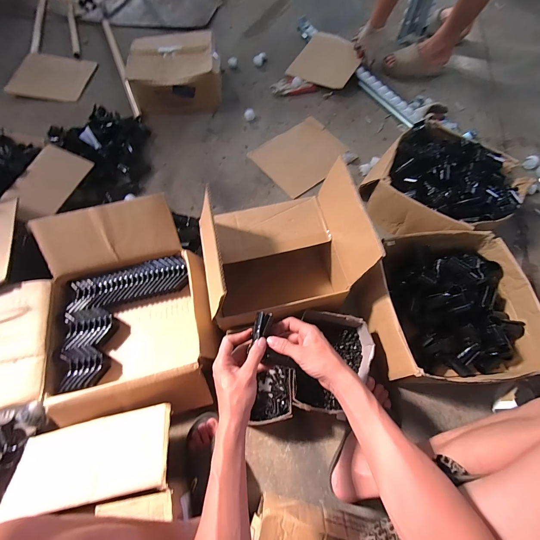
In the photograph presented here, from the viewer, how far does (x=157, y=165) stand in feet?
3.286

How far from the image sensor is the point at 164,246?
0.692 meters

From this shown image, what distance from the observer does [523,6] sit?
1.238 metres

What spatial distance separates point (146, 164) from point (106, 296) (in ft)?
1.758

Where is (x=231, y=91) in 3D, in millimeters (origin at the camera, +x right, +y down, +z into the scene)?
(-157, -720, 1145)

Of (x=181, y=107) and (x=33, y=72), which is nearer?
(x=181, y=107)

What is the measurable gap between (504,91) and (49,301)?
1.634 meters

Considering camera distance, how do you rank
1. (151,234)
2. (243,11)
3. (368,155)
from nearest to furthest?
(151,234), (368,155), (243,11)

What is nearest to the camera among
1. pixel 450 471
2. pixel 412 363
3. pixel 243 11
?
pixel 450 471

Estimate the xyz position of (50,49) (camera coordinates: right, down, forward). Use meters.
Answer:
(-1.012, -1.016, 1.313)

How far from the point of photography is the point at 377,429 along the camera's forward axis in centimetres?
37.5

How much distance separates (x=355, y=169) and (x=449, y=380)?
2.261ft

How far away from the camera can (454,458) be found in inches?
15.23

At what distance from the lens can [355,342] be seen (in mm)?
691

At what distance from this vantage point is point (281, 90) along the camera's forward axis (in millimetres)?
1130

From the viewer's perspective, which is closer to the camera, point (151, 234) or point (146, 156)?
point (151, 234)

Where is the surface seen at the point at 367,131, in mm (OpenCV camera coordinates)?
(359, -508, 1048)

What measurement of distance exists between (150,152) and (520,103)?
135.2cm

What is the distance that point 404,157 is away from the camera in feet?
2.623

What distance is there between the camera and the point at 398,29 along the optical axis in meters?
1.217

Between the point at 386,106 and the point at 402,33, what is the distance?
0.453m

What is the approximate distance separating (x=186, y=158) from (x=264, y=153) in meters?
0.276

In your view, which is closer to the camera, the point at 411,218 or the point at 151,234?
the point at 151,234
